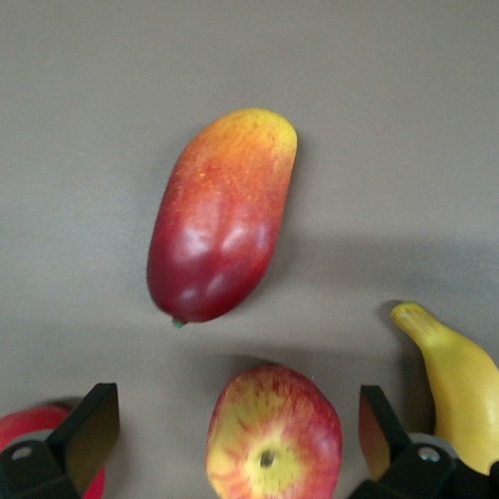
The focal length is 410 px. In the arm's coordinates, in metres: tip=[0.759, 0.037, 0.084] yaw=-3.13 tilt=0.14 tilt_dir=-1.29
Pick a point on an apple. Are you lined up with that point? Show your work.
Apple: at (274, 432)
Where the gripper would land: (247, 378)
Gap right in the image ≈ 0.014 m
Gap up in the image ≈ -0.020 m
Image right, in the arm's axes = (cos(yaw), sin(yaw)) = (cos(-3.13), sin(-3.13)) = (-1.000, -0.012)
Image up, in the arm's axes = (-sin(yaw), cos(yaw)) = (0.012, -1.000)
Move = gap right × image right + gap up × image up = 0.014 × (-1.000, -0.012) + (-0.020) × (0.012, -1.000) = (-0.014, 0.020) m
Target = tip + move = (0.759, 0.037) + (-0.014, 0.020) = (0.745, 0.057) m
Length of the move = √((-0.014)² + 0.020²) = 0.024 m
Lined up (within 0.02 m)? 0.024 ≥ 0.02, so no
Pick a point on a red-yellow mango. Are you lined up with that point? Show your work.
Red-yellow mango: at (221, 217)
Where the gripper would land: (247, 378)
Gap right in the image ≈ -0.009 m
Gap up in the image ≈ 0.081 m
Image right, in the arm's axes = (cos(yaw), sin(yaw)) = (cos(-3.13), sin(-3.13)) = (-1.000, -0.012)
Image up, in the arm's axes = (-sin(yaw), cos(yaw)) = (0.012, -1.000)
Move = gap right × image right + gap up × image up = -0.009 × (-1.000, -0.012) + 0.081 × (0.012, -1.000) = (0.010, -0.081) m
Target = tip + move = (0.759, 0.037) + (0.010, -0.081) = (0.769, -0.044) m
Length of the move = √(0.010² + (-0.081)²) = 0.082 m
Lined up (within 0.02 m)? 0.082 ≥ 0.02, so no
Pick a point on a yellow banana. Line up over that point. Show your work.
Yellow banana: at (462, 391)
Where the gripper would land: (247, 378)
Gap right in the image ≈ 0.113 m
Gap up in the image ≈ -0.011 m
Image right, in the arm's axes = (cos(yaw), sin(yaw)) = (cos(-3.13), sin(-3.13)) = (-1.000, -0.012)
Image up, in the arm's axes = (-sin(yaw), cos(yaw)) = (0.012, -1.000)
Move = gap right × image right + gap up × image up = 0.113 × (-1.000, -0.012) + (-0.011) × (0.012, -1.000) = (-0.113, 0.010) m
Target = tip + move = (0.759, 0.037) + (-0.113, 0.010) = (0.646, 0.047) m
Length of the move = √((-0.113)² + 0.010²) = 0.113 m
Already lined up (within 0.02 m)? 0.113 ≥ 0.02, so no
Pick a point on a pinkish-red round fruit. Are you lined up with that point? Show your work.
Pinkish-red round fruit: at (2, 429)
Where the gripper would land: (247, 378)
Gap right in the image ≈ -0.128 m
Gap up in the image ≈ -0.025 m
Image right, in the arm's axes = (cos(yaw), sin(yaw)) = (cos(-3.13), sin(-3.13)) = (-1.000, -0.012)
Image up, in the arm's axes = (-sin(yaw), cos(yaw)) = (0.012, -1.000)
Move = gap right × image right + gap up × image up = -0.128 × (-1.000, -0.012) + (-0.025) × (0.012, -1.000) = (0.128, 0.027) m
Target = tip + move = (0.759, 0.037) + (0.128, 0.027) = (0.887, 0.064) m
Length of the move = √(0.128² + 0.027²) = 0.131 m
Lined up (within 0.02 m)? 0.131 ≥ 0.02, so no
